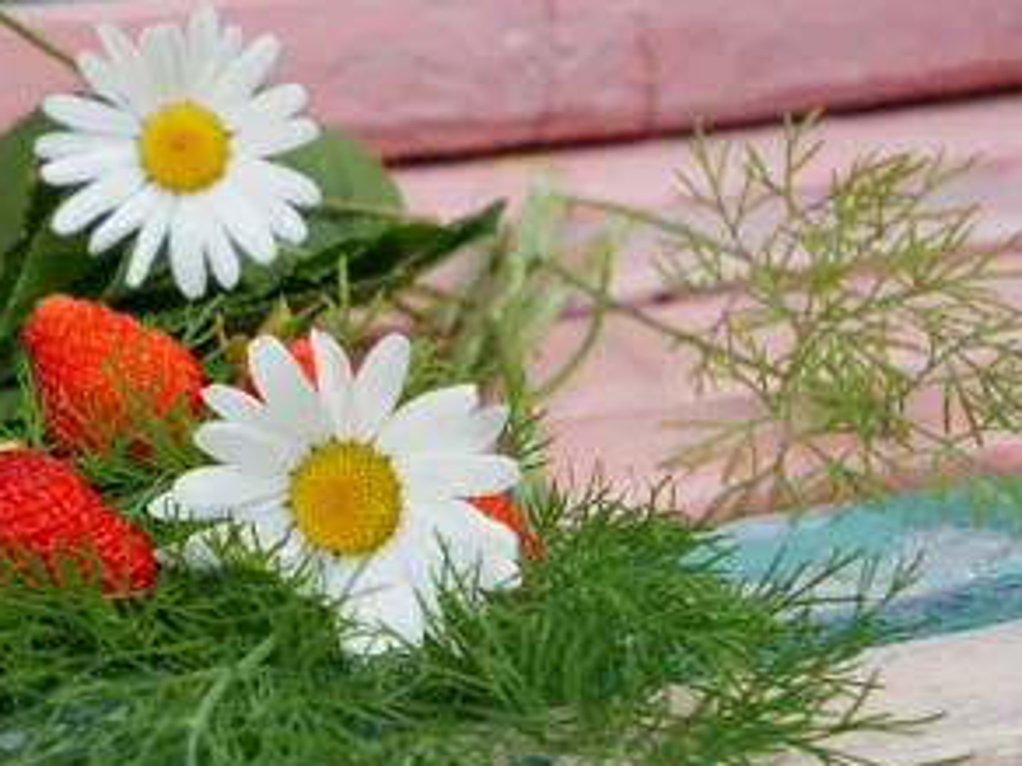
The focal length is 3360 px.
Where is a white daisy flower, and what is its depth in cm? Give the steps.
Location: (351, 487)
Opposite edges: (204, 424), (512, 554)
Span in the image = √((512 - 204)² + (554 - 424)²) = 334 px
True span ≈ 4.3 cm
Depth = focal length × true span / span in the image = 3360 × 4.3 / 334 = 43.3 cm
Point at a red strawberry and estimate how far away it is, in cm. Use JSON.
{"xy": [33, 522], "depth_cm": 42.0}
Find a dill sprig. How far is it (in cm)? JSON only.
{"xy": [852, 330], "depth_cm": 51.7}
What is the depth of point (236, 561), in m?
0.426
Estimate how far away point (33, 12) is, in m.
0.596
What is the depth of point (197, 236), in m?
0.484
